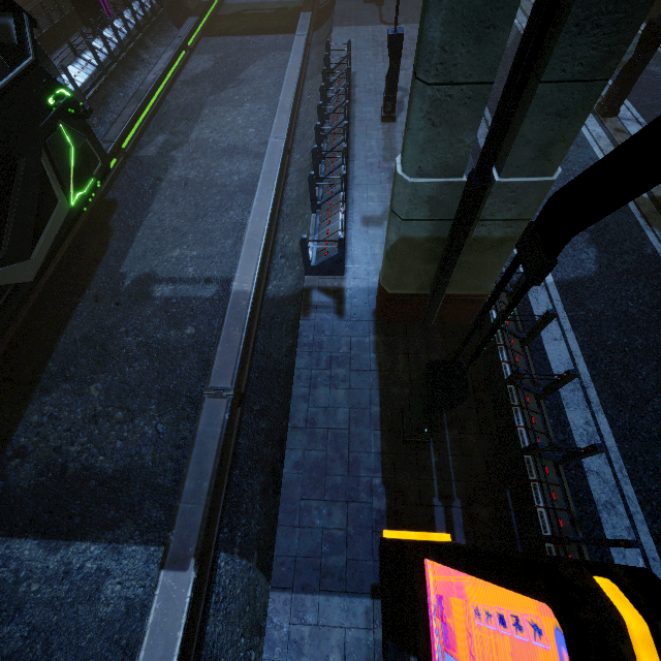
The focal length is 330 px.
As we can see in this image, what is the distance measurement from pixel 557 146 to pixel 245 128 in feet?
44.9

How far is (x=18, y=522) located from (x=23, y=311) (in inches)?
222

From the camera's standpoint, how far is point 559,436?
6.18 metres

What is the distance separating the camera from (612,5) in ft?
9.70

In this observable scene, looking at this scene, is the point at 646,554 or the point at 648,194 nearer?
the point at 646,554

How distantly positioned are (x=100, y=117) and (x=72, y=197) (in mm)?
7024

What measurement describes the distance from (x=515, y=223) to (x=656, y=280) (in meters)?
5.80

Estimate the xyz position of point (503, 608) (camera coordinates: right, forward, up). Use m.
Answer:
(2.59, 4.95, -4.17)

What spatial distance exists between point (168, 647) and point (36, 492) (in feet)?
14.7

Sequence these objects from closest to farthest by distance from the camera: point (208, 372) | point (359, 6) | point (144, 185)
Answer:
point (208, 372) → point (144, 185) → point (359, 6)

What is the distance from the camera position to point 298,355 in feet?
23.9

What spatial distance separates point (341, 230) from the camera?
7.58 meters

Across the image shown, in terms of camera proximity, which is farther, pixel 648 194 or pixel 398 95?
pixel 398 95

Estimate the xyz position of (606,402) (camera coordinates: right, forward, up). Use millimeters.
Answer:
(5404, 6465, -1404)

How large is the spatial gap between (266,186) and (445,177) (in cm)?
795

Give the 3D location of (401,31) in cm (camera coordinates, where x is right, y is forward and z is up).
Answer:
(212, 992, 898)

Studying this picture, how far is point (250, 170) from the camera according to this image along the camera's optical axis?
41.5ft

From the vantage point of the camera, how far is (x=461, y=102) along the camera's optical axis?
367 cm

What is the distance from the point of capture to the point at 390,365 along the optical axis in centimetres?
707

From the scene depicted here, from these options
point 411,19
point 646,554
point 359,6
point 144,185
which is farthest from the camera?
point 359,6

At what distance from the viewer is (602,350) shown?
7.03 m

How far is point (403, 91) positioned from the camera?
43.0 ft

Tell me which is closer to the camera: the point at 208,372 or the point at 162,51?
the point at 208,372
